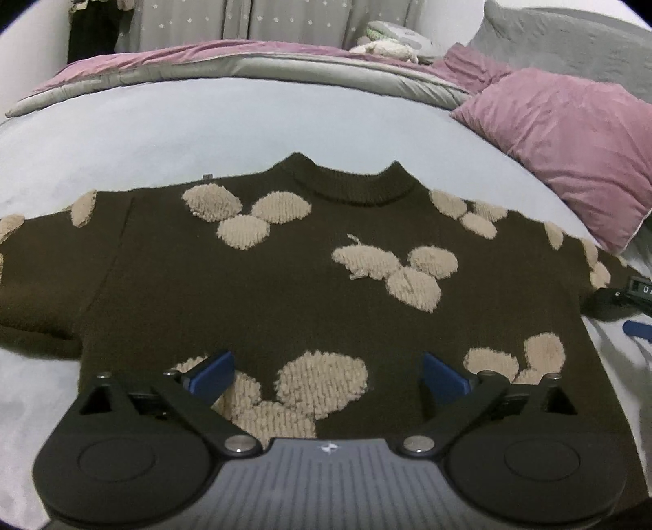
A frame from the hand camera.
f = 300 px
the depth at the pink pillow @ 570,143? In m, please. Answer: Somewhere near 0.419 m.
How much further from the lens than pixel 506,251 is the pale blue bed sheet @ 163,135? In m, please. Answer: About 0.100 m further away.
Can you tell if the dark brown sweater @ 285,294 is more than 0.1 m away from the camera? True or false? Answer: true
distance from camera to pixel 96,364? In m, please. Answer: Its depth is about 0.125 m.
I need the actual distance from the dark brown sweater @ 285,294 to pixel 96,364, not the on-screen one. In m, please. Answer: Roughly 0.124 m.
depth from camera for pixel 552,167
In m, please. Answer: Pixel 552,167 sits about 0.467 m away.
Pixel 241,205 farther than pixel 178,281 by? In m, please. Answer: Around 0.066 m, I think.
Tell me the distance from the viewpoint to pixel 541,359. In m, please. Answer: Pixel 541,359 sits about 0.180 m away.
